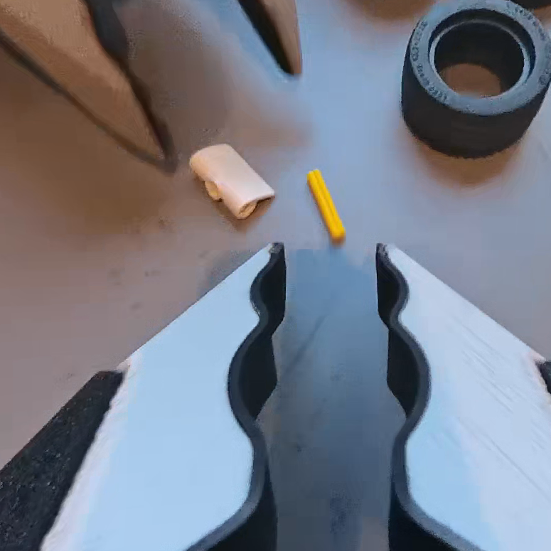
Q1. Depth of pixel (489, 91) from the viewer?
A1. 18.4 centimeters

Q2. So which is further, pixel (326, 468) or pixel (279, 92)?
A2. pixel (279, 92)

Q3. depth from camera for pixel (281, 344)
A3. 16.6 centimeters

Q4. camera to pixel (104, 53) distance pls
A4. 15.0 centimeters

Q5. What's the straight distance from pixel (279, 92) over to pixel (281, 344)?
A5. 8.5 centimeters

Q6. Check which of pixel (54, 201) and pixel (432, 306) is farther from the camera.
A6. pixel (54, 201)

